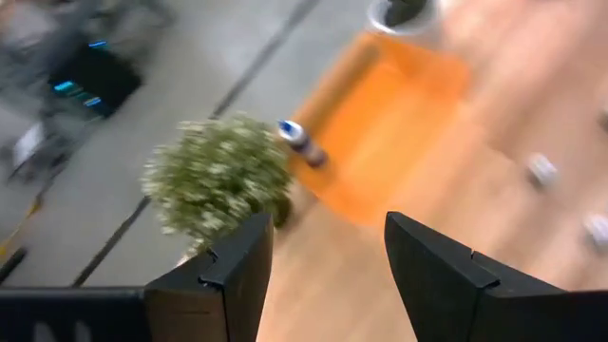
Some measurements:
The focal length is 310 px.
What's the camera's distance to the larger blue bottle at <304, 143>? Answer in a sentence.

The distance from the camera to the larger blue bottle at <304, 143> comes out to 45.0 cm.

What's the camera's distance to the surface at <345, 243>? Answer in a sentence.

The distance from the camera to the surface at <345, 243> comes out to 43.5 cm.

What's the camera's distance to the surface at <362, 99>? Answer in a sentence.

The distance from the camera to the surface at <362, 99> comes out to 51.1 cm.

